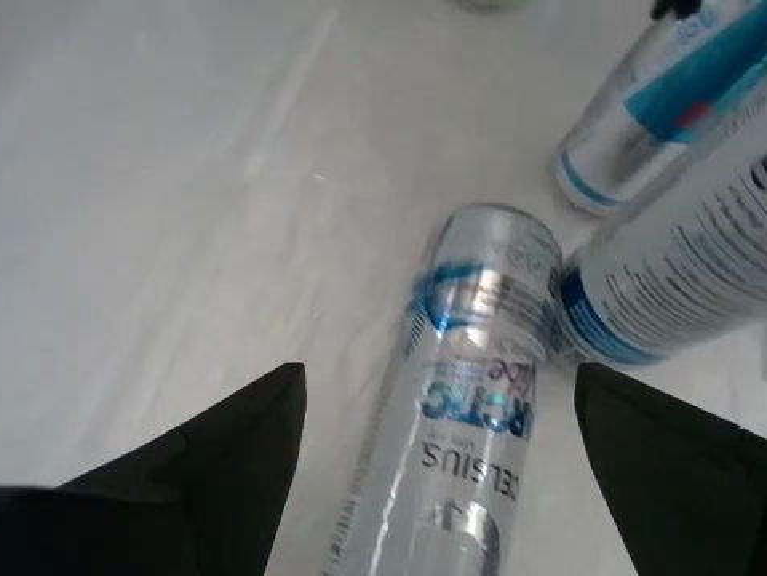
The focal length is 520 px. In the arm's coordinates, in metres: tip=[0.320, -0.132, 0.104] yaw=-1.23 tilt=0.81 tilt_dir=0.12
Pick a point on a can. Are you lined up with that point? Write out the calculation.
Can: pixel (425, 519)
Spot straight below the gripper: (378, 434)
Error right in the picture ≈ 0.011 m
Error up in the picture ≈ -0.025 m
Picture right, in the arm's axes = (cos(yaw), sin(yaw)) = (cos(-1.23), sin(-1.23)) = (0.334, -0.942)
Picture up, in the arm's axes = (-sin(yaw), cos(yaw)) = (0.942, 0.334)
Move = error right × picture right + error up × picture up = 0.011 × (0.334, -0.942) + (-0.025) × (0.942, 0.334) = (-0.020, -0.019) m
Goal = tip + move = (0.320, -0.132) + (-0.020, -0.019) = (0.300, -0.151) m
Distance to move = √((-0.020)² + (-0.019)²) = 0.028 m
Lined up (within 0.02 m)? 0.028 ≥ 0.02, so no
